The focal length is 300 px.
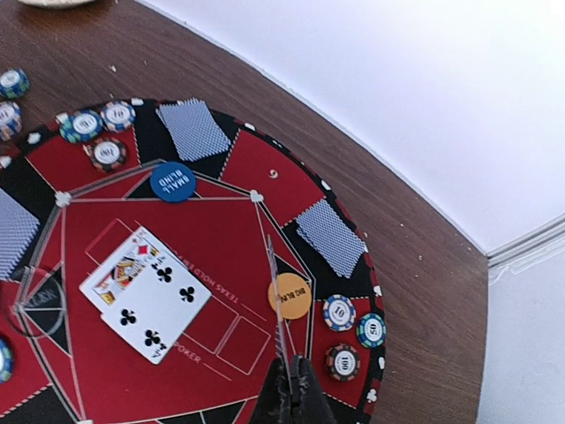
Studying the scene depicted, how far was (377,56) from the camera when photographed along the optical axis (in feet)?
1.271

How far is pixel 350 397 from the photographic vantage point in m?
0.273

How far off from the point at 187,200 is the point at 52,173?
148mm

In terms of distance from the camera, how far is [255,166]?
1.174ft

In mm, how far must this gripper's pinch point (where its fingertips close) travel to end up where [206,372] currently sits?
176

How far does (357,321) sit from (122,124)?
1.127 ft

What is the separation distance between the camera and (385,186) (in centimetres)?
46.6

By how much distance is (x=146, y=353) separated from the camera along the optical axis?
209 millimetres

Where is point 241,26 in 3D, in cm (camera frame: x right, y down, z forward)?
(-7.5, -30.2, 42.9)

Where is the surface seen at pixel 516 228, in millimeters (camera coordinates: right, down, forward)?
(466, 38, 485)

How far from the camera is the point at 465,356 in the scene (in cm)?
38.1

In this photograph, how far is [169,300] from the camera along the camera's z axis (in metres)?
0.239

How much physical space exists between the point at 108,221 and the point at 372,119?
413mm

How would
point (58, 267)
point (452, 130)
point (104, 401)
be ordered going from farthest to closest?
point (452, 130) > point (58, 267) > point (104, 401)

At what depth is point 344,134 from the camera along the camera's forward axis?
48.0 centimetres

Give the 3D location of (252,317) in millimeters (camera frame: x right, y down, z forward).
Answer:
(-33, 102, 271)

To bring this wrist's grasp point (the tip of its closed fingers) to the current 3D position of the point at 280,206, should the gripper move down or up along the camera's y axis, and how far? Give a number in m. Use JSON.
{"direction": "up", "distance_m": 0.058}

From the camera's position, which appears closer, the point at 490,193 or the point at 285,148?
the point at 285,148

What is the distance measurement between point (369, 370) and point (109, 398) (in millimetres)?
266

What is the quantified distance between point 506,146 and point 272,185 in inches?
15.05

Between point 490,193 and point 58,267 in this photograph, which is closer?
point 58,267

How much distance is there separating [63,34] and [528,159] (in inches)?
30.16

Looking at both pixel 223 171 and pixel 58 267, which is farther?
pixel 223 171

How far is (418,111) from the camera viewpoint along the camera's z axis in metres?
0.423

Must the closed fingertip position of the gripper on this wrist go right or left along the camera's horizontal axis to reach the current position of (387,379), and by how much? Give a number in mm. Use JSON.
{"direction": "right", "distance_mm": 118}

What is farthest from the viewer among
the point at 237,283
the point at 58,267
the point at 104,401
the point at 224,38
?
the point at 224,38

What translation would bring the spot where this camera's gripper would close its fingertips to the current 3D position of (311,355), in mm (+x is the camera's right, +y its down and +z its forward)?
(23, 93, 185)
